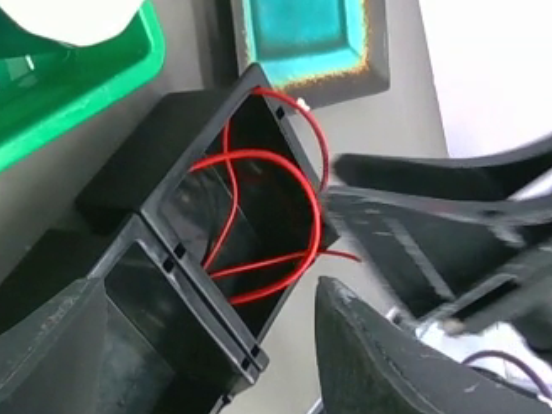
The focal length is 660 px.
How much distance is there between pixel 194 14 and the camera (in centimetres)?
44.6

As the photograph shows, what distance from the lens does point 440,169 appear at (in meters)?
0.363

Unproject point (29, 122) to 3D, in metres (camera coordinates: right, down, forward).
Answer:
(-0.113, -0.039, 0.292)

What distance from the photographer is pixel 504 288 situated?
0.316m

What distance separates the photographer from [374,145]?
2.097ft

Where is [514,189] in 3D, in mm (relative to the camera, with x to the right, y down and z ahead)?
(123, -9, 356)

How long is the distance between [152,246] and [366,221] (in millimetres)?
105

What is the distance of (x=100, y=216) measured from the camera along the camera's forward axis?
35.5cm

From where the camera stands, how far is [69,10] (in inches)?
9.30

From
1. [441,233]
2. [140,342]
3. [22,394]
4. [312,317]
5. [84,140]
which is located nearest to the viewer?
[22,394]

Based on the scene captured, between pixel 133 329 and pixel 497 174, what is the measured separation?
23.3 centimetres

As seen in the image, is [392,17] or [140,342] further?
[392,17]

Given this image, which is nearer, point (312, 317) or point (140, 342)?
point (140, 342)

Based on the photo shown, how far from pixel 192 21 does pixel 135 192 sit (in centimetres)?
16.4

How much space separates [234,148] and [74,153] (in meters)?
0.107

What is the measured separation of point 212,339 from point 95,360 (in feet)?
0.786

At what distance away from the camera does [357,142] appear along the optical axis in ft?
2.016

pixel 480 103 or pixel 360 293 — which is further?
pixel 480 103

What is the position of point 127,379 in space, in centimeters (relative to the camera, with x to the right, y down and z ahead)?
(-9.5, 11.0, 41.0)

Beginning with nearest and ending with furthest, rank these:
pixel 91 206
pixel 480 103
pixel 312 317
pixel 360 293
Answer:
pixel 91 206 < pixel 312 317 < pixel 360 293 < pixel 480 103

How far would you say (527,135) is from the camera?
747mm

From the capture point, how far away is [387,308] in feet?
2.209

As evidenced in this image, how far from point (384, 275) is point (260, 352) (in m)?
0.103
